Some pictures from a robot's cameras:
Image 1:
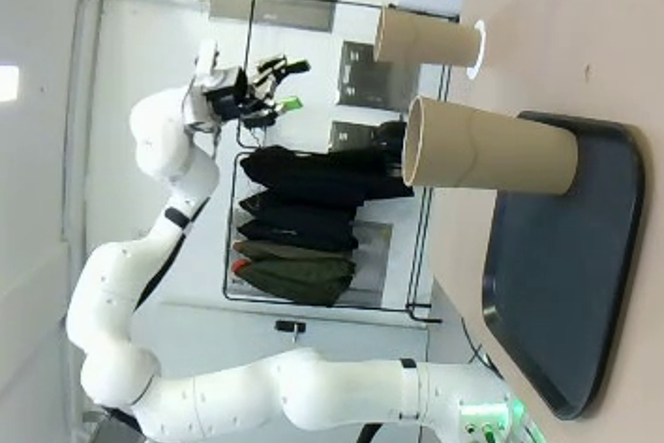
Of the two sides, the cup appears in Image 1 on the right.
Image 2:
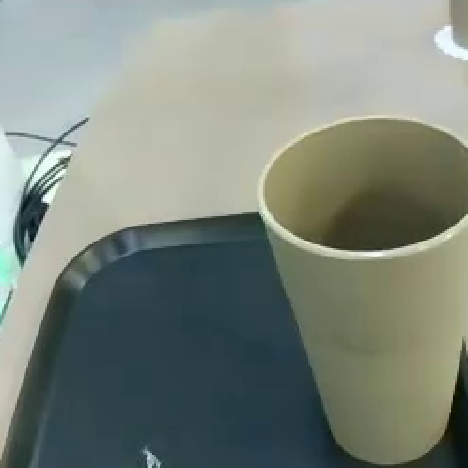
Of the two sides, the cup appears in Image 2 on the right.
